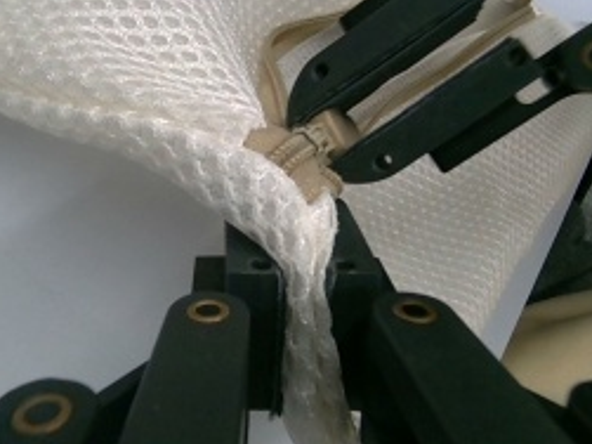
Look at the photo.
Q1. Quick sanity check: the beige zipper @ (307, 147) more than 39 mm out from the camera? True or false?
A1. true

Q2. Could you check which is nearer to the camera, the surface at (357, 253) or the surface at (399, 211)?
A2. The nearer to the camera, of the surface at (357, 253) and the surface at (399, 211), is the surface at (357, 253).

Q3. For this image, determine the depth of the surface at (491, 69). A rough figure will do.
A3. The surface at (491, 69) appears at a camera distance of 91 mm.

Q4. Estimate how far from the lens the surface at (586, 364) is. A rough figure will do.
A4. The camera is separated from the surface at (586, 364) by 245 mm.

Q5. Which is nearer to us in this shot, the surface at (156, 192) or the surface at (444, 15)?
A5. Between the surface at (444, 15) and the surface at (156, 192), the nearer to the camera turns out to be the surface at (444, 15).

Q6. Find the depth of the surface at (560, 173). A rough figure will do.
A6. The surface at (560, 173) has a depth from the camera of 203 mm.

